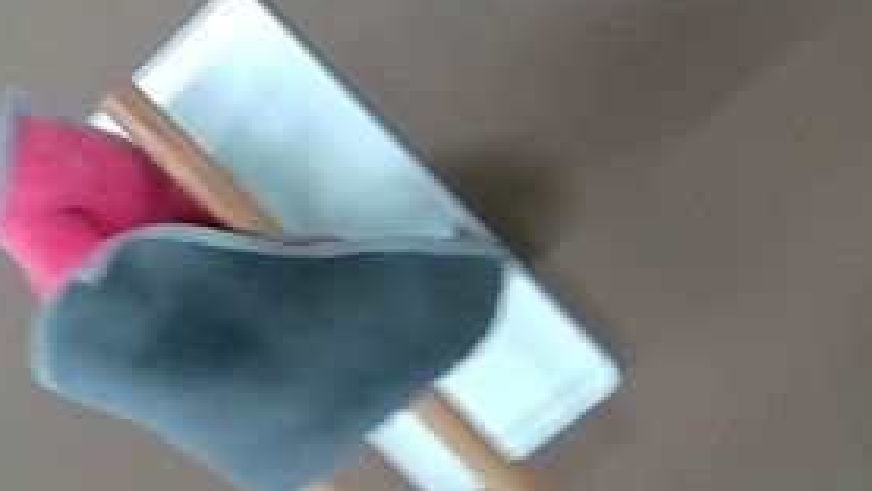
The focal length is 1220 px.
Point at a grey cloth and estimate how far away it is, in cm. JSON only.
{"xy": [253, 350], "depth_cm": 39.6}
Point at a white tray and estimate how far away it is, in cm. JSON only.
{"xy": [234, 77], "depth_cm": 51.3}
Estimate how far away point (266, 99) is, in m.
0.514
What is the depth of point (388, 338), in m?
0.396
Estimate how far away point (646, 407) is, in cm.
54.4
